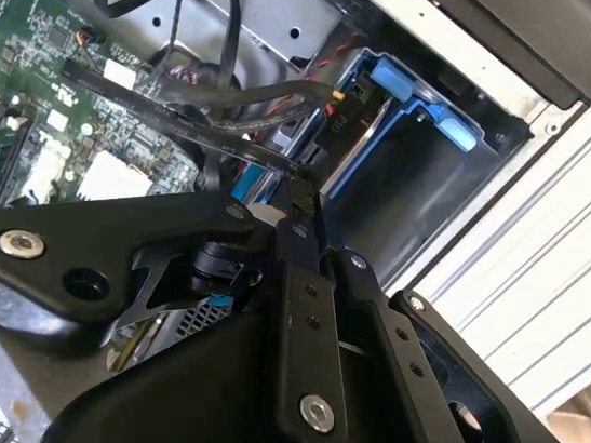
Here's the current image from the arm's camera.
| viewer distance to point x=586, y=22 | 5 in |
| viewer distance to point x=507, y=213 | 13 in |
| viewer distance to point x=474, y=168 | 7 in |
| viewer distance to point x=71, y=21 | 11 in |
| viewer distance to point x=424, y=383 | 3 in |
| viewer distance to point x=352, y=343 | 4 in |
